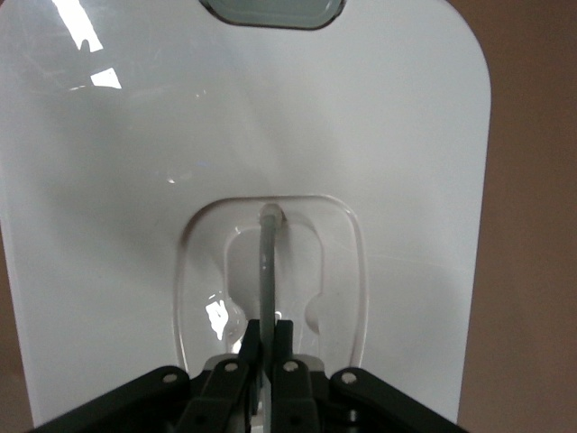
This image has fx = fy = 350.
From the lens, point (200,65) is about 16.2 cm away.
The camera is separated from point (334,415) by 10.8 cm.
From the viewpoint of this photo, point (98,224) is 17.1 cm away.
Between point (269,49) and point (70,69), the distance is 8.9 cm.
